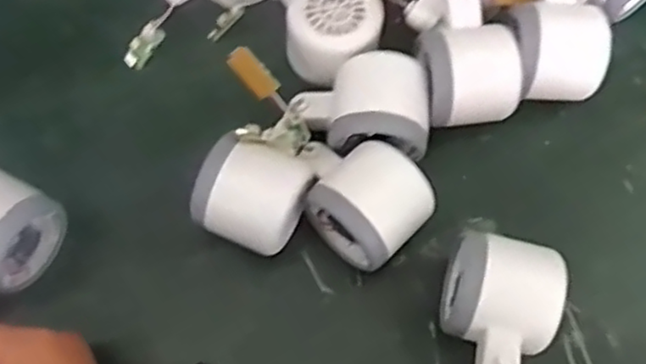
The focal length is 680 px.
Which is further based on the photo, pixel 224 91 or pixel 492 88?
pixel 224 91

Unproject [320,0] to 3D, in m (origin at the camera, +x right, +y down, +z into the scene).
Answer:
(-0.002, -0.111, 0.415)

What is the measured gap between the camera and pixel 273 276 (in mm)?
401

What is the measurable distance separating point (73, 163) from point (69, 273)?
7.0cm

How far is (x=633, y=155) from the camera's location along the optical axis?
0.439 m

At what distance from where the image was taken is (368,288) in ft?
1.325

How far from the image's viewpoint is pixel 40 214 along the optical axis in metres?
0.375

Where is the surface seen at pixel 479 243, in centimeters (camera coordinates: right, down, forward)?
(8.4, 3.3, 36.6)

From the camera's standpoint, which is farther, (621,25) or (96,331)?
(621,25)

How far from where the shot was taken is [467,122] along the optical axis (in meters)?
0.426

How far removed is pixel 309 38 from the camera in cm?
41.4

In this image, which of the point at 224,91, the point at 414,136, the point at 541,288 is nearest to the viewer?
the point at 541,288

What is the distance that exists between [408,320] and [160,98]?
212 millimetres

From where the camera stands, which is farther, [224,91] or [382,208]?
[224,91]

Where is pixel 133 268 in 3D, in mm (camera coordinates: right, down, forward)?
(-113, 52, 399)

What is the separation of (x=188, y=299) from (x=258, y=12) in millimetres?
197

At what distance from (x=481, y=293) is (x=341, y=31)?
17.5 centimetres

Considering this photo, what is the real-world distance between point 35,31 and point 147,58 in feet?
0.276

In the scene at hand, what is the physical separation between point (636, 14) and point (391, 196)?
0.232 m

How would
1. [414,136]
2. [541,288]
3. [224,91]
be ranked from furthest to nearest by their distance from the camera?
1. [224,91]
2. [414,136]
3. [541,288]

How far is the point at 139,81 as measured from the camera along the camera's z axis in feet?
1.478

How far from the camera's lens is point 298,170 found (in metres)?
0.384

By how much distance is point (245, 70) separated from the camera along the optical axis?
15.65 inches
